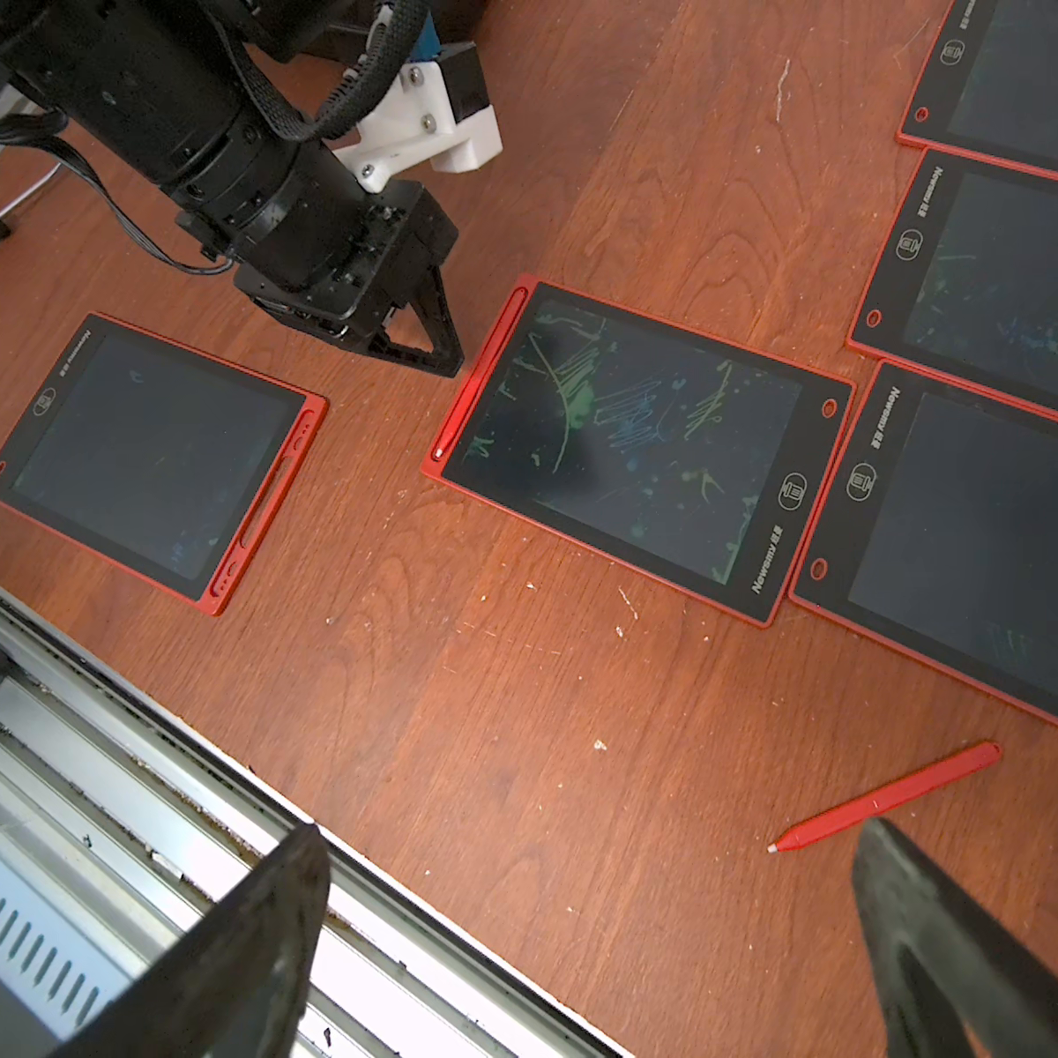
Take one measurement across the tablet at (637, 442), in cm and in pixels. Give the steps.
Physical size ≈ 13.7 cm
Edges: (594, 549), (684, 328)
Size in pixels = sqrt((684 - 594)^2 + (549 - 328)^2) = 239 px
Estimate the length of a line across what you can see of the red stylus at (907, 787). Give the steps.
Physical size ≈ 11.8 cm
Edges: (768, 850), (1000, 747)
Size in pixels = sqrt((1000 - 768)^2 + (850 - 747)^2) = 254 px
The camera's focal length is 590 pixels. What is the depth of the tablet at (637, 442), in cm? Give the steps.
Depth = focal length * physical size / size in pixels = 590 * 13.7 / 239 = 33.8 cm
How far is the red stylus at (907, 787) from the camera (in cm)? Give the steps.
Depth = focal length * physical size / size in pixels = 590 * 11.8 / 254 = 27.4 cm
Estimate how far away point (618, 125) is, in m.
0.406
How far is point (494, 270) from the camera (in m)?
0.387
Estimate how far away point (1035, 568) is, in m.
0.300
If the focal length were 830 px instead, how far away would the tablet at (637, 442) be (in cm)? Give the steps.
Depth = focal length * physical size / size in pixels = 830 * 13.7 / 239 = 47.6 cm
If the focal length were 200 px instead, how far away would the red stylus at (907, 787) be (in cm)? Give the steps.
Depth = focal length * physical size / size in pixels = 200 * 11.8 / 254 = 9.3 cm
